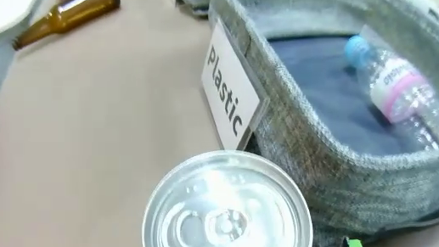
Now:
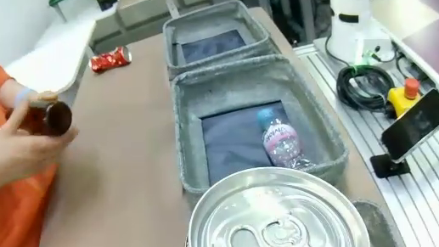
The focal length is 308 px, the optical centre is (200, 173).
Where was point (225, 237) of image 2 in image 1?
moved
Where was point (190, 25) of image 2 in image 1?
out of view
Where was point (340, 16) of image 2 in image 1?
out of view
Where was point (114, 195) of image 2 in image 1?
[86, 168]
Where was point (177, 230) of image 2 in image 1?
hidden
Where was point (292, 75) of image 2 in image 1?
[380, 1]
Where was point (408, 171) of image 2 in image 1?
out of view
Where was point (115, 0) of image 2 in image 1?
out of view
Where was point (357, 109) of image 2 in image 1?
hidden
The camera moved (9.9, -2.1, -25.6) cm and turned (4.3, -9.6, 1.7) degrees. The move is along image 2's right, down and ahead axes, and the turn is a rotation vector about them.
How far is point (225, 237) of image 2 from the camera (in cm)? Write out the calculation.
In image 1: it moved, so can't triangulate
Estimated depth ≈ 10.9 cm
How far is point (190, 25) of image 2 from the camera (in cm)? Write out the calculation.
In image 1: out of view, so can't triangulate
Estimated depth ≈ 79.4 cm
